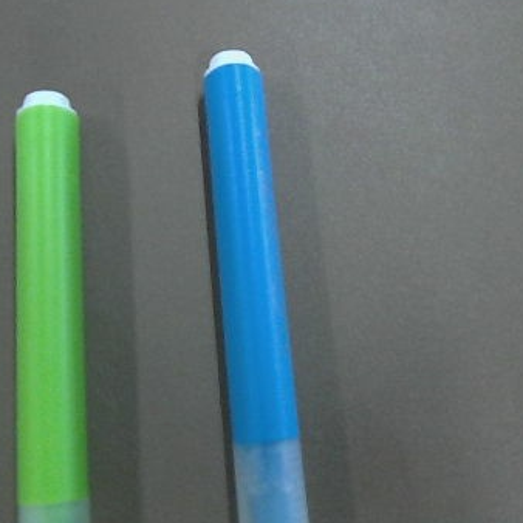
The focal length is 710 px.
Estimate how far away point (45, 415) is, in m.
0.156
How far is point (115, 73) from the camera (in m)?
0.198
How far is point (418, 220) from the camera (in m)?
0.188
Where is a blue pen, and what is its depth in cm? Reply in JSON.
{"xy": [273, 519], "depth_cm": 15.5}
